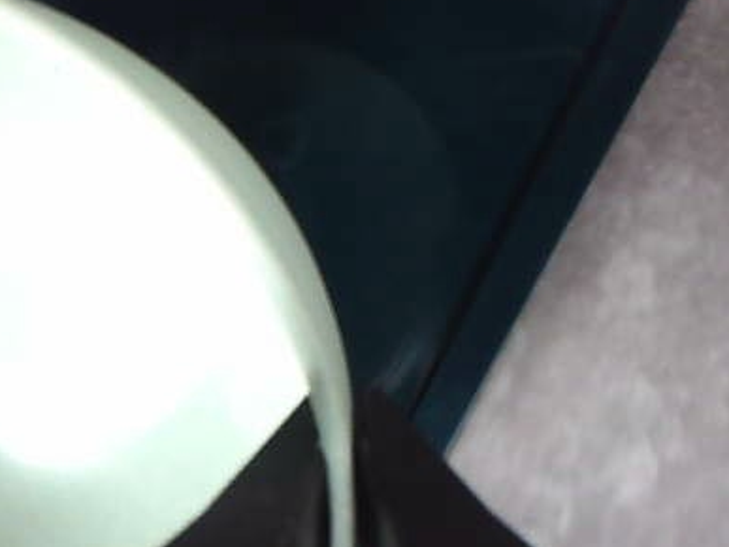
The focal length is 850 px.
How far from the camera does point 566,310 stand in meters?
0.182

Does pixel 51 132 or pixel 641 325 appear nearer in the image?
pixel 51 132

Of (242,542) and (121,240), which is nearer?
(242,542)

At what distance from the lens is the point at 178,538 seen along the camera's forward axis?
0.084m

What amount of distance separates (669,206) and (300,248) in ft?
0.300

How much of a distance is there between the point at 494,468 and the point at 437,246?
0.169ft

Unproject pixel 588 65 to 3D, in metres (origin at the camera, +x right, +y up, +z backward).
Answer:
(0.045, 0.041, -0.168)

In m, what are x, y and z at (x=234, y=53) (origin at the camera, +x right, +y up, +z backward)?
(-0.028, 0.047, -0.181)

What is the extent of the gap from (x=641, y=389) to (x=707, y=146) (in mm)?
52

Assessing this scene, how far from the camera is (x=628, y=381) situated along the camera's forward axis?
183 millimetres

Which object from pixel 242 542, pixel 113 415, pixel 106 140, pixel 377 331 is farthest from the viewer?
pixel 377 331

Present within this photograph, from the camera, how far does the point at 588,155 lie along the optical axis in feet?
0.565

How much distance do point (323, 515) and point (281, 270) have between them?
2.9 centimetres

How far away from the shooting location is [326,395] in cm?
10.6

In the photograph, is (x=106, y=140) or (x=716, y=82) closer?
(x=106, y=140)

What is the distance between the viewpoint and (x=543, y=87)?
0.170 metres

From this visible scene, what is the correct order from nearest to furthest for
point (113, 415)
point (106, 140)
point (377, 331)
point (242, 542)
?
point (242, 542)
point (106, 140)
point (113, 415)
point (377, 331)

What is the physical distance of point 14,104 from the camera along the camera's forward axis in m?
0.136

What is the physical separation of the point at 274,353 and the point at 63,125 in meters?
0.052

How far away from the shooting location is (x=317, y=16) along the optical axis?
17.6cm

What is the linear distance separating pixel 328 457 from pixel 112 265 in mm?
67

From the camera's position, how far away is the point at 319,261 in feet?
0.612

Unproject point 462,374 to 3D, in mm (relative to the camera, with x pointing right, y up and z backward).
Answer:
(21, -21, -185)
